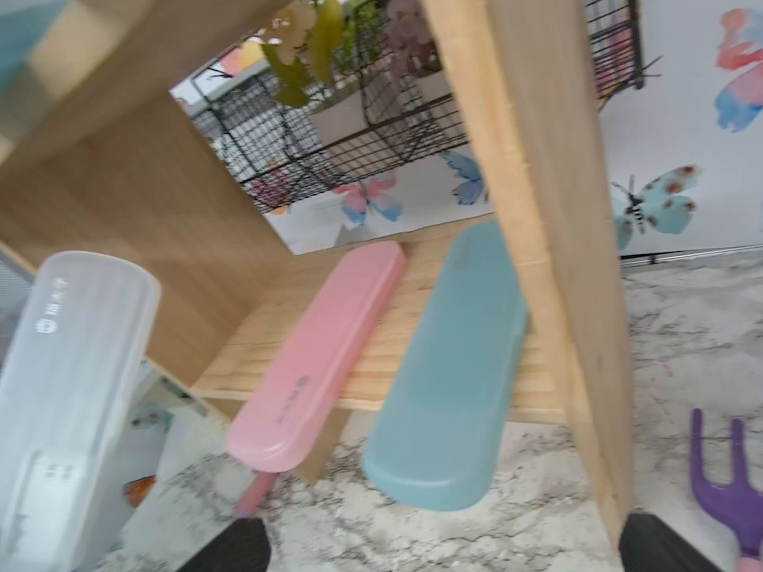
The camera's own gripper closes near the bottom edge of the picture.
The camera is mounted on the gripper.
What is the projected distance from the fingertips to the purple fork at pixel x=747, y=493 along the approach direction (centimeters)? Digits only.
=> 16.3
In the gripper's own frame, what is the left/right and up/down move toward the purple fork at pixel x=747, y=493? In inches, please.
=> right: 10.0 / down: 6.6
